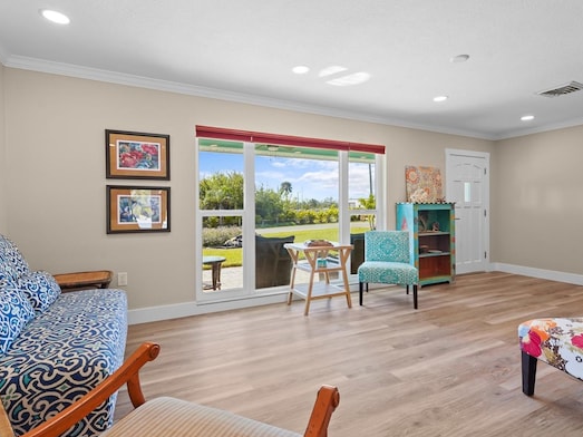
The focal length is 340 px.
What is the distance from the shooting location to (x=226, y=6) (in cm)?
205

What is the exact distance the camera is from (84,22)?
7.42 feet

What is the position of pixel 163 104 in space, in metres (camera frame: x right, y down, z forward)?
(-1.29, -1.15, 3.37)

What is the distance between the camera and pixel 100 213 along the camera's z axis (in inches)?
124

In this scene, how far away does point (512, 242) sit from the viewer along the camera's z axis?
567 cm

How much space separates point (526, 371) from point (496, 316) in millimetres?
1596

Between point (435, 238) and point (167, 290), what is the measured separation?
3948 mm

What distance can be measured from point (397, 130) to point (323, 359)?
354 centimetres

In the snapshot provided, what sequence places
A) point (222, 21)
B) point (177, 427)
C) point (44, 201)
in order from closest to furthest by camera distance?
point (177, 427) → point (222, 21) → point (44, 201)

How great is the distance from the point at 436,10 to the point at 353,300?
3074 millimetres

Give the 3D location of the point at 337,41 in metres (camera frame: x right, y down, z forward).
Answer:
(0.35, -1.33, 2.49)

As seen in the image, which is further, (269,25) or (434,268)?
(434,268)

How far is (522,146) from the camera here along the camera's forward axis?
549 cm

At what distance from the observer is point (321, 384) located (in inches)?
86.2

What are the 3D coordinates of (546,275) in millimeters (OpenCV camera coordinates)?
(3962, 887, 5168)

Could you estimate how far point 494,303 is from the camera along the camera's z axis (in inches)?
154

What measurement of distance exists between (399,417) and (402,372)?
0.51 m

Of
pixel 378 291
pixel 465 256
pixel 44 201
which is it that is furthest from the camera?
pixel 465 256

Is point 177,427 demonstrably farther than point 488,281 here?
No

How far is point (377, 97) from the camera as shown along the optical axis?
381cm

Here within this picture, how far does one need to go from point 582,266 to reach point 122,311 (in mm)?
5853

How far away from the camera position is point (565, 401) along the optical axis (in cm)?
198

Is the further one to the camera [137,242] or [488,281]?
[488,281]
